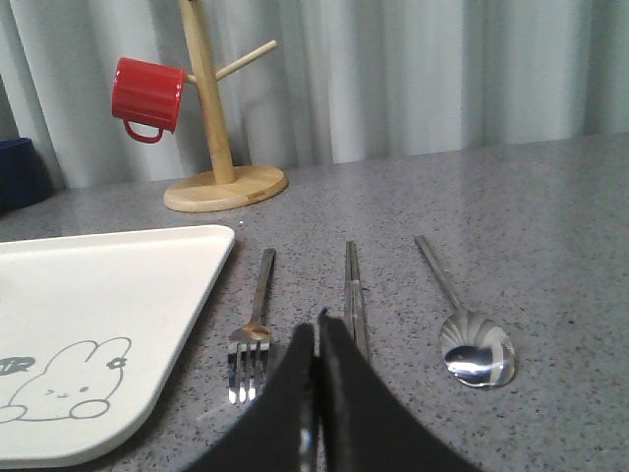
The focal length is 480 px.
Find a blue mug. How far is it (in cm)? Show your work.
Pixel: (25, 177)
Edge pixels: (26, 138), (26, 206)
Apparent span = 206 - 138 = 68 px
Real span ≈ 8.7 cm
Distance = focal length · real span / apparent span = 480 · 8.7 / 68 = 61.4 cm
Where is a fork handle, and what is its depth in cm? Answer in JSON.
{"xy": [269, 253], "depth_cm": 41.0}
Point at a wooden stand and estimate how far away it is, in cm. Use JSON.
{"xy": [226, 187], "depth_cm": 57.3}
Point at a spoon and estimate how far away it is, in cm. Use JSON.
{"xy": [477, 349], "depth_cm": 25.6}
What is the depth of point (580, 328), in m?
0.27
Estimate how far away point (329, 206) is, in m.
0.50
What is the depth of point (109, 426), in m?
0.24
